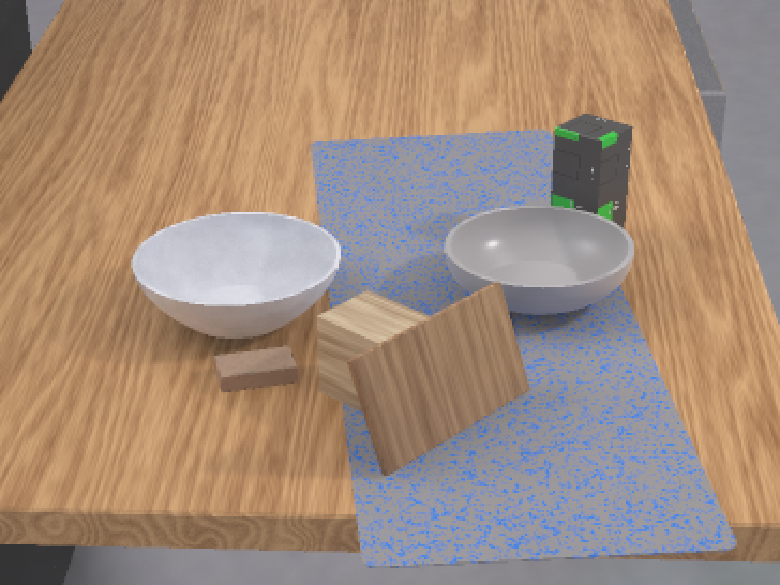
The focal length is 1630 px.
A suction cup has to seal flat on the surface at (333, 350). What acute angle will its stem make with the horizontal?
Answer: about 0 degrees
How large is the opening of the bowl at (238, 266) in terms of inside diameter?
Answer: about 148 mm
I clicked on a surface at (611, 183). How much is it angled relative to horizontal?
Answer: about 90 degrees
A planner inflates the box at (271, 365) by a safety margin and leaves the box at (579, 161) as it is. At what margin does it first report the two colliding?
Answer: about 266 mm
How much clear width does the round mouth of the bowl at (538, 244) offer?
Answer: about 129 mm
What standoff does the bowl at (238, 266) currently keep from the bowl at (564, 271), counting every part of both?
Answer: about 77 mm
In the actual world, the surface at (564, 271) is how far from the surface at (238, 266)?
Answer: about 248 mm
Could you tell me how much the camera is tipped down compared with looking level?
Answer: about 28 degrees
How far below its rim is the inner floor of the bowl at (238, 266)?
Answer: about 44 mm
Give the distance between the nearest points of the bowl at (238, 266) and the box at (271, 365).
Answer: about 20 mm
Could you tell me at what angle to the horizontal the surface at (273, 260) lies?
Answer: about 46 degrees
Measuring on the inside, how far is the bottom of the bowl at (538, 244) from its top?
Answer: about 34 mm
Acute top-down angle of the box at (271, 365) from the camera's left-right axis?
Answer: about 15 degrees
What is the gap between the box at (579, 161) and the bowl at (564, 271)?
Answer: about 6 mm
